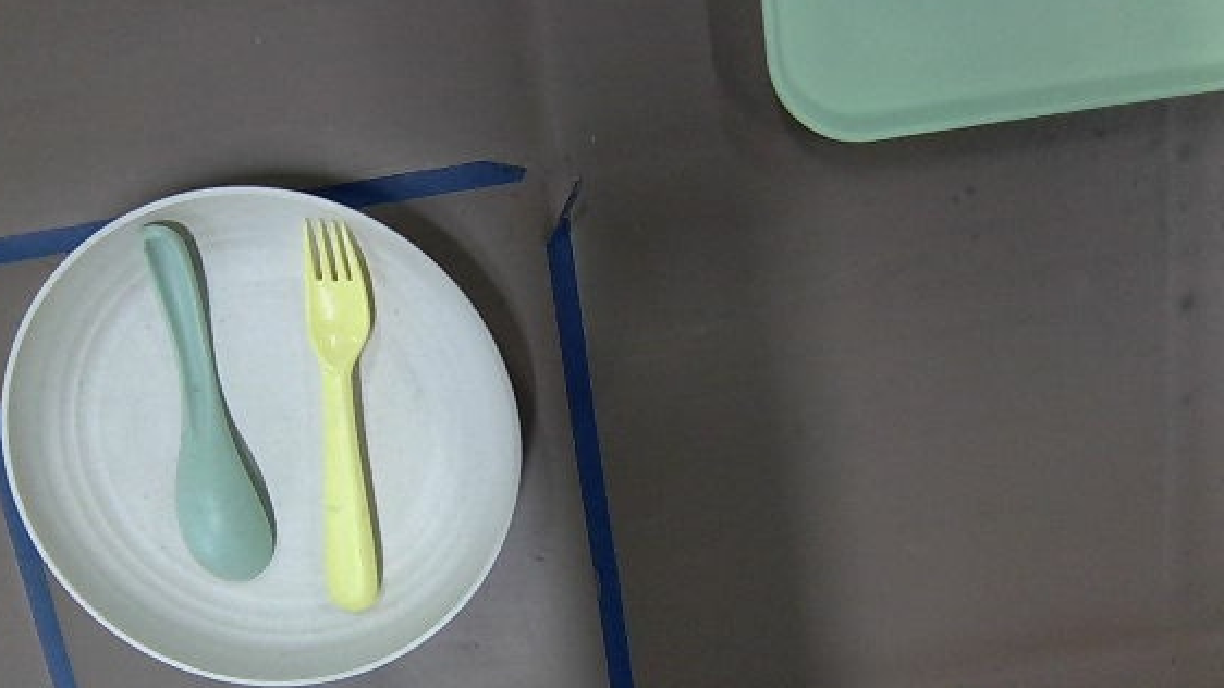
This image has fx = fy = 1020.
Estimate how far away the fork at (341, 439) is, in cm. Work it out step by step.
True size ≈ 15.9 cm
Edge pixels: (336, 222), (346, 607)
Size in the image = √((346 - 336)² + (607 - 222)²) = 385 px
Depth = focal length × true size / size in the image = 1020 × 15.9 / 385 = 42.1 cm
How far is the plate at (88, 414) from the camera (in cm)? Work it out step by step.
True size ≈ 20.1 cm
Edge pixels: (3, 436), (519, 436)
Size in the image = 519 - 3 = 516 px
Depth = focal length × true size / size in the image = 1020 × 20.1 / 516 = 39.7 cm
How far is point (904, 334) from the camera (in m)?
0.414
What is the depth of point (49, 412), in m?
0.406
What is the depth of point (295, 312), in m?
0.405
